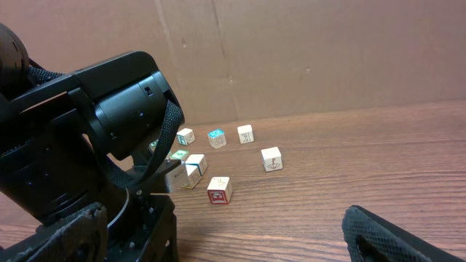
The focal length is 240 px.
Edge to edge, the cube near (x=219, y=189) spans 4 centimetres.
The cube near (x=219, y=189) appears at a camera distance of 36 centimetres.
